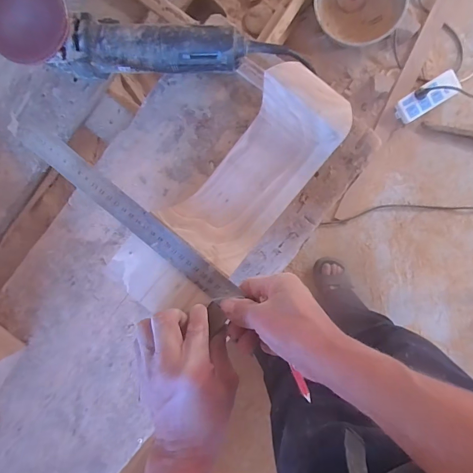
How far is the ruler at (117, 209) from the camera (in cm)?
37.3
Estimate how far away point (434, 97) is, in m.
1.07
